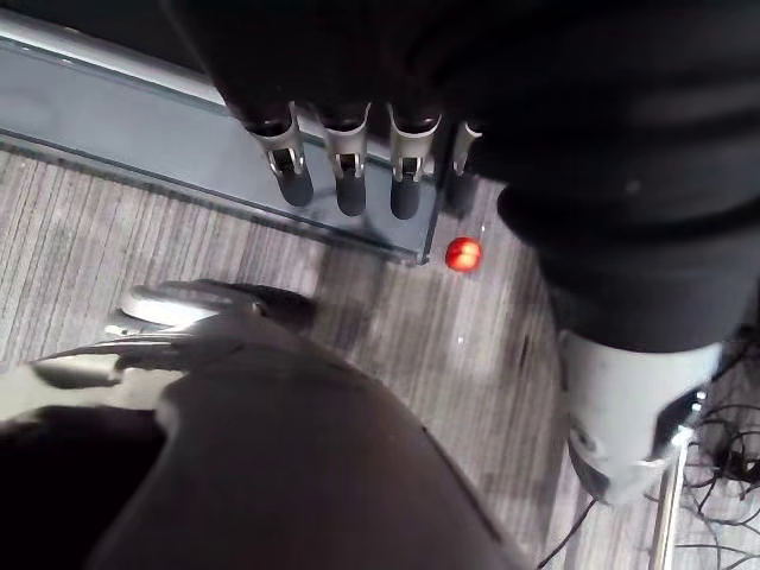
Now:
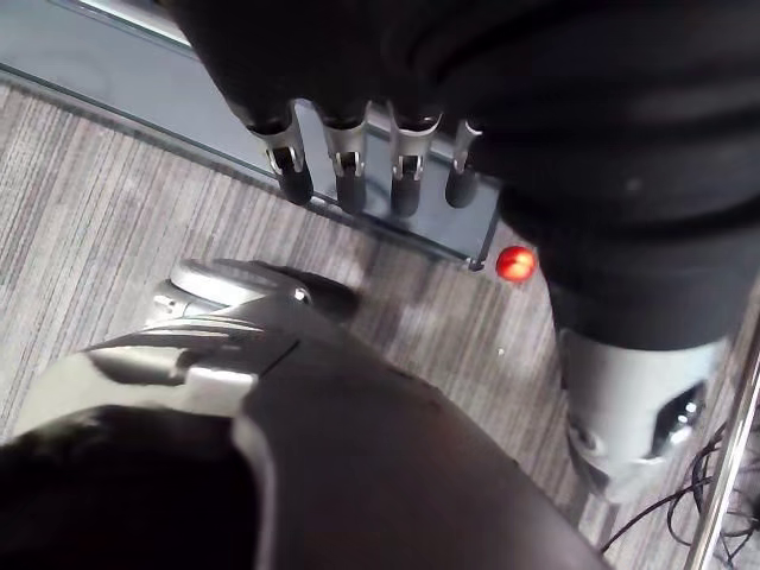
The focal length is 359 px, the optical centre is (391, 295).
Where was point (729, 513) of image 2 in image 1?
[693, 467]
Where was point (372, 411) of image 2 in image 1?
[287, 398]
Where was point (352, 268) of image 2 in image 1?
[304, 277]
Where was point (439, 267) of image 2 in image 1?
[391, 266]
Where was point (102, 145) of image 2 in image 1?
[25, 177]
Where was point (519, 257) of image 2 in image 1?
[465, 247]
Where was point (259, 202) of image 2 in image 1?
[200, 219]
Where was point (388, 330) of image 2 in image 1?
[349, 334]
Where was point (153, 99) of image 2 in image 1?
[71, 124]
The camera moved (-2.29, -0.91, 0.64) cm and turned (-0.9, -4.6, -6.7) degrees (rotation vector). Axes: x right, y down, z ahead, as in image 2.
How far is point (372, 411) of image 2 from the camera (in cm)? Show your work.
Same point in image 1: (287, 398)
Lens distortion: small
Corrected for the turn = (287, 398) rotated by (0.9, 4.6, 6.7) degrees = (307, 379)
Disparity in x = 307 − 372 = -65 px
Pixels from centre = 307 − 391 = -84 px
Depth = (focal length × move right − pixels from centre × move ahead) ÷ disparity = (359 × (-2.29) − (-84) × 0.64) ÷ (-65) = (-822.11 − (-53.76)) ÷ (-65) = -768.35 ÷ (-65) = 11.8 cm
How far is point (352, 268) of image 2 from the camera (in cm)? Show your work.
Same point in image 1: (304, 277)
Lens distortion: small
Corrected for the turn = (304, 277) rotated by (0.9, 4.6, 6.7) degrees = (337, 263)
Disparity in x = 337 − 352 = -15 px
Pixels from centre = 337 − 391 = -54 px
Depth = (focal length × move right − pixels from centre × move ahead) ÷ disparity = (359 × (-2.29) − (-54) × 0.64) ÷ (-15) = (-822.11 − (-34.56)) ÷ (-15) = -787.55 ÷ (-15) = 52.5 cm
